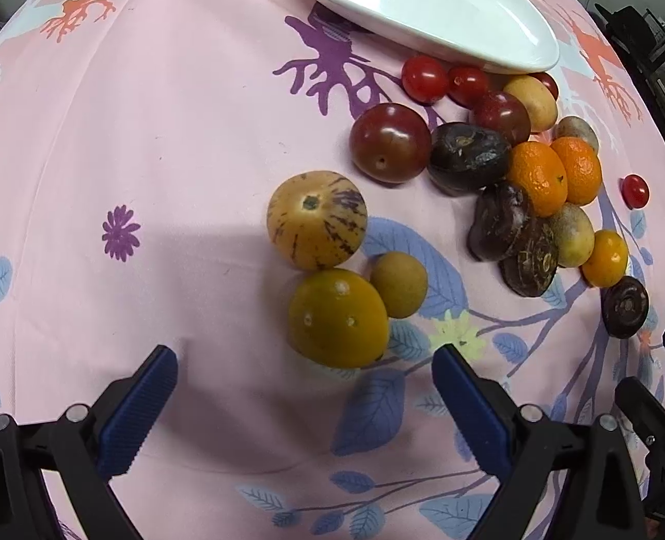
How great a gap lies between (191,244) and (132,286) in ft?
0.119

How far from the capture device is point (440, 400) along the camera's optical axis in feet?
0.472

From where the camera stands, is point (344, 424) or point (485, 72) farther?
point (485, 72)

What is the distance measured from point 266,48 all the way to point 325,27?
0.167ft

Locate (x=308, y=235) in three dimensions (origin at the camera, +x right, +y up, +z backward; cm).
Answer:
(-0.9, 1.3, -11.9)

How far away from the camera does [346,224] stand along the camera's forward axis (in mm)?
120

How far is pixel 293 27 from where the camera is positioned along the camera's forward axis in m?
0.161

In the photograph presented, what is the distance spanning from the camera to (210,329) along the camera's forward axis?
133 mm

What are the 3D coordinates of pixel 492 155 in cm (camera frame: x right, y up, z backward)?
(7.9, 5.4, -13.3)

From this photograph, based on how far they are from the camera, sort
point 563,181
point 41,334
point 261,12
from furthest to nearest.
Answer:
point 261,12
point 563,181
point 41,334

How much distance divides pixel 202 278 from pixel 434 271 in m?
0.113

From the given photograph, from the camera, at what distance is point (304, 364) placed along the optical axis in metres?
0.137

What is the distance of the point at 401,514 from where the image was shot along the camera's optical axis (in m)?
0.128

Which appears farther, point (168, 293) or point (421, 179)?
point (421, 179)

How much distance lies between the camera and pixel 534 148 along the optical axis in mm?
142

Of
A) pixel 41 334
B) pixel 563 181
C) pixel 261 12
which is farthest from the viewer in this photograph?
pixel 261 12

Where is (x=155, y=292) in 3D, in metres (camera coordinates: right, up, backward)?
(-0.082, -0.011, -0.131)

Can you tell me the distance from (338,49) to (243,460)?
0.238m

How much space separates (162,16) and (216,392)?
0.266 metres

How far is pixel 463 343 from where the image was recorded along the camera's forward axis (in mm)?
150

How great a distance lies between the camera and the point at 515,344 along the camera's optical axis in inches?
6.09

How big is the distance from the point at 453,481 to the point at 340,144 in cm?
19.3

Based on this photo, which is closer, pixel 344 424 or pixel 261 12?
pixel 344 424
